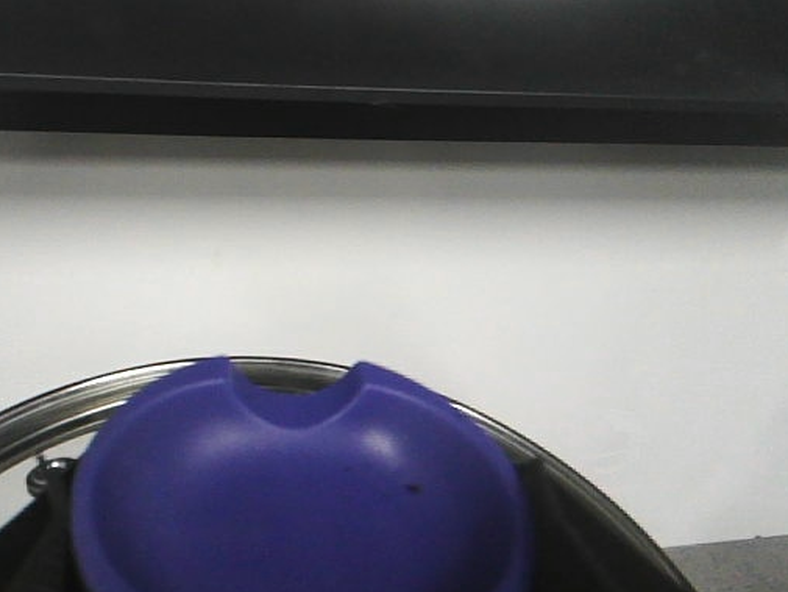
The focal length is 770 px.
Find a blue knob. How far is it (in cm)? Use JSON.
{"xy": [330, 541], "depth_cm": 10.7}
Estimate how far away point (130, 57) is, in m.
0.304
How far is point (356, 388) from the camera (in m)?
0.125
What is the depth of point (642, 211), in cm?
45.2
